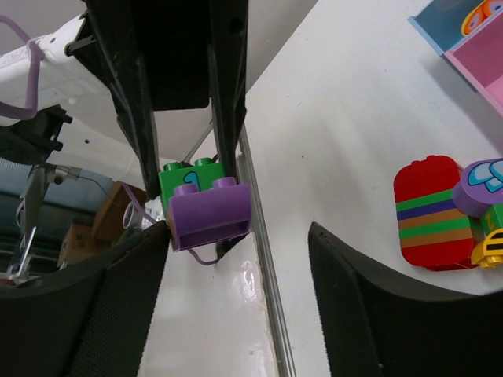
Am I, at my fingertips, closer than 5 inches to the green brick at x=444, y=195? no
